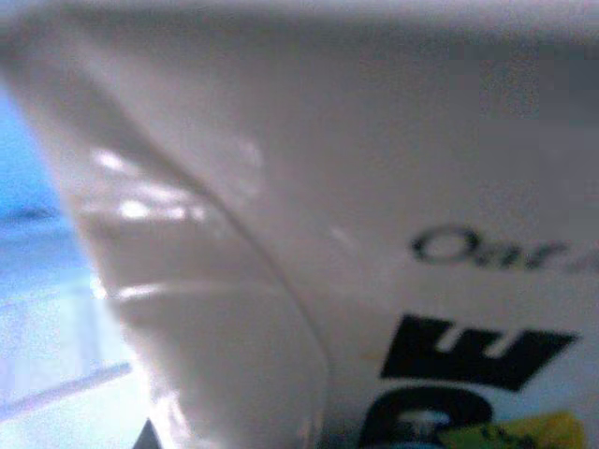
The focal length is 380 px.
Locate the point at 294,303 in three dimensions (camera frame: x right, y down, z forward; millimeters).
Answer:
(-1, 12, 56)

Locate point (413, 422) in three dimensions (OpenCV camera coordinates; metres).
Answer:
(0.018, 0.031, 0.060)

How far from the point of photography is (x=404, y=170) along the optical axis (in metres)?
0.05

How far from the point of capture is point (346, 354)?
0.187 feet

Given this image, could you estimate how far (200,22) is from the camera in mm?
61

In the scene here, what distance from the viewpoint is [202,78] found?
0.06 metres

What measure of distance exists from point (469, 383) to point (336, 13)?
0.06 m

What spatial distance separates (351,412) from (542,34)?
2.88 inches

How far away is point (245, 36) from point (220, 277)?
3.7 cm

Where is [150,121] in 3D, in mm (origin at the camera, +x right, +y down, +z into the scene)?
(-24, -16, 58)

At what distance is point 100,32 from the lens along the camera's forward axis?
60 millimetres

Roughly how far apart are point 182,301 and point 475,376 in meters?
0.04

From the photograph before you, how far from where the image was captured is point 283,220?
5.5cm

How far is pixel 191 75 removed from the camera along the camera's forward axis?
57 millimetres

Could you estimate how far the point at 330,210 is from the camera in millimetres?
54

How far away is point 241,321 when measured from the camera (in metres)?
0.06

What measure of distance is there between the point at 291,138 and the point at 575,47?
0.169 ft

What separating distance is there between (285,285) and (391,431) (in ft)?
0.10
